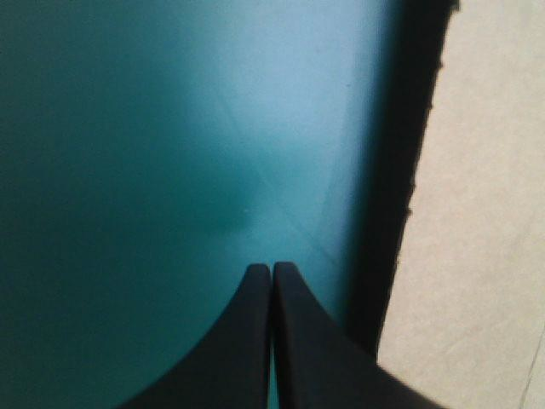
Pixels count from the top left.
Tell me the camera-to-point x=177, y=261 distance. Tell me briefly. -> Looks like 15.7 cm.
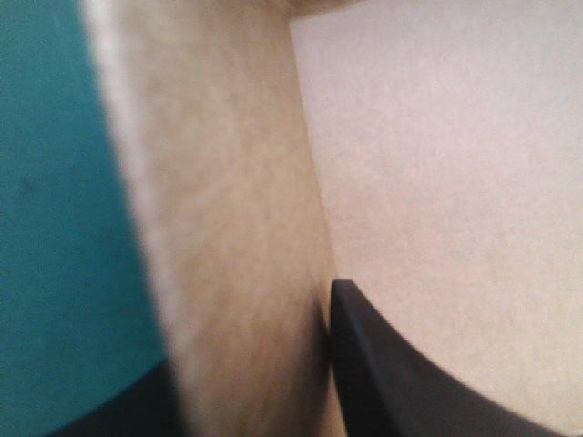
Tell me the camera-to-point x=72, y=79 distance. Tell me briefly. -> Looks like 16.0 cm.
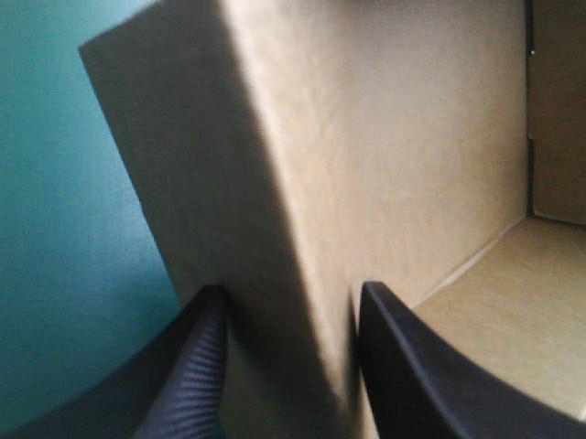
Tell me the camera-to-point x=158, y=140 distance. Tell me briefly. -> Looks like 10.8 cm.
